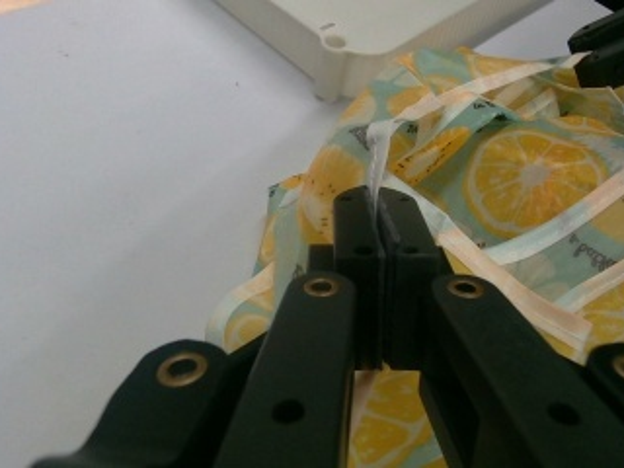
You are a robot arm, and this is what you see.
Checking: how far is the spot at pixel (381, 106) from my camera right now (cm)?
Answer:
Approximately 16.8 centimeters
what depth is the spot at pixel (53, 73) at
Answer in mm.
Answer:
Approximately 257 millimeters
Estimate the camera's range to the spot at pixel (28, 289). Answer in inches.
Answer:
Approximately 7.4 inches
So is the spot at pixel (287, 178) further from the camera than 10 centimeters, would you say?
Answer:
Yes
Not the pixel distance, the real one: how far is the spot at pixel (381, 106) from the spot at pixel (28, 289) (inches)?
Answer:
Approximately 6.6 inches
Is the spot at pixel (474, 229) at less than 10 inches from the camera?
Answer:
Yes
